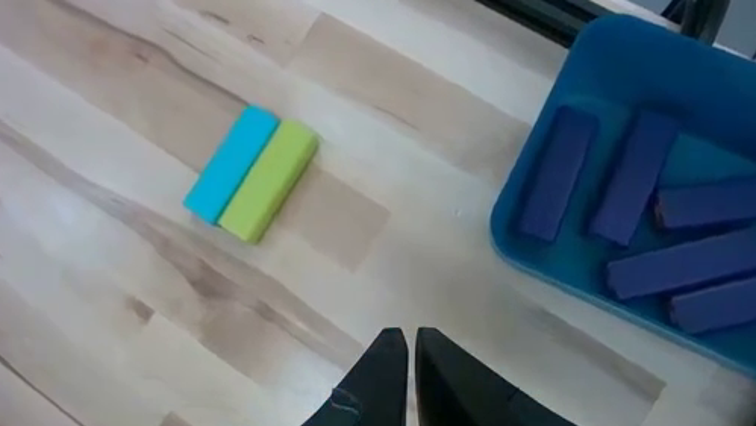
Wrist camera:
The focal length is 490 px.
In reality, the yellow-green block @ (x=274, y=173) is 2.8 cm wide.
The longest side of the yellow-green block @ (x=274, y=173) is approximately 7.6 cm.
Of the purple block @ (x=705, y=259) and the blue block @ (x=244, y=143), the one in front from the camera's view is the purple block.
